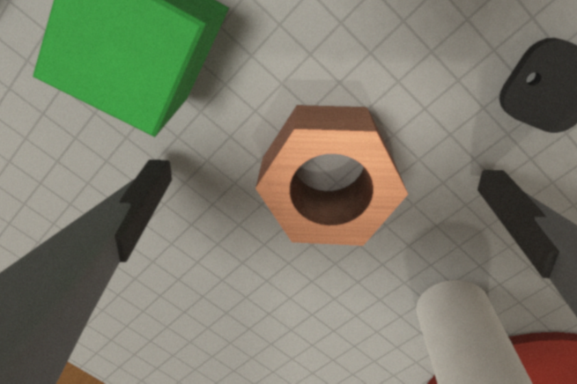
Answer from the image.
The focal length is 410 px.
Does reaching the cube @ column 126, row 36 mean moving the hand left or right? Left.
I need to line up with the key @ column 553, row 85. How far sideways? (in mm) 66 millimeters to the right.
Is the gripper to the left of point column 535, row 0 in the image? Yes.
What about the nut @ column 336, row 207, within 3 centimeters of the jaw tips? Yes.
